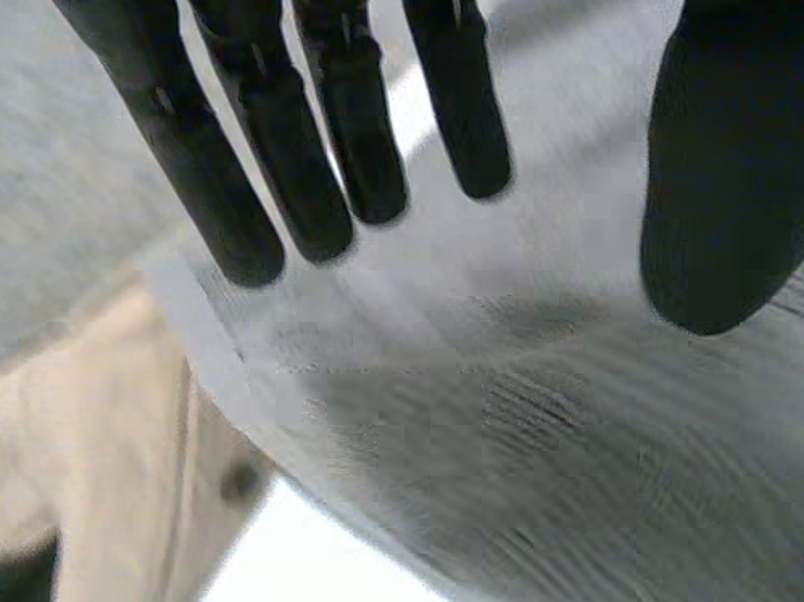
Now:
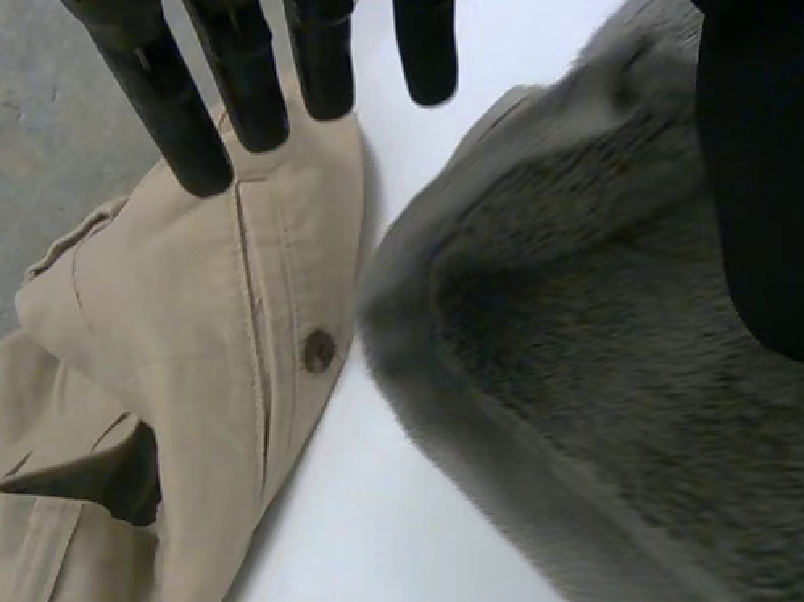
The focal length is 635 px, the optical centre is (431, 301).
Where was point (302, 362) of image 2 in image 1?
[218, 492]
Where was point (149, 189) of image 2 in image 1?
[114, 315]
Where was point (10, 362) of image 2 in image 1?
out of view
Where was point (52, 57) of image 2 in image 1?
[68, 138]
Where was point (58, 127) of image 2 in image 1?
[61, 201]
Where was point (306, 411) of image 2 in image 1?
[215, 539]
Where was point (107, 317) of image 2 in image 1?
[44, 428]
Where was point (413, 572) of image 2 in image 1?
out of view
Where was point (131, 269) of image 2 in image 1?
[76, 386]
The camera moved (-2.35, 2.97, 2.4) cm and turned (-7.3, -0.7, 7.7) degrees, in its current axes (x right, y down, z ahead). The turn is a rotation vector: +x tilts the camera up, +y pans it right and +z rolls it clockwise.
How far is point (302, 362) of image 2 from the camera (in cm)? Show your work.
Same point in image 1: (218, 492)
Lens distortion: small
Without the rotation = (218, 492) rotated by (7.3, 0.7, -7.7) degrees = (254, 431)
Parallax in y = 431 - 362 = 69 px
Pixels from centre = 431 - 301 = 130 px
Depth = (focal length * move down - pixels from centre * move ahead) / parallax = (635 * 2.97 - 130 * 2.4) / 69 = (1885.95 - 312) / 69 = 1573.95 / 69 = 22.8 cm
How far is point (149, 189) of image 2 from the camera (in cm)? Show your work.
Same point in image 1: (114, 315)
Lens distortion: small
Without the rotation = (114, 315) rotated by (7.3, 0.7, -7.7) degrees = (123, 276)
Parallax in y = 276 - 189 = 87 px
Pixels from centre = 276 - 301 = -25 px
Depth = (focal length * move down - pixels from centre * move ahead) / parallax = (635 * 2.97 - (-25) * 2.4) / 87 = (1885.95 - (-60)) / 87 = 1945.95 / 87 = 22.4 cm
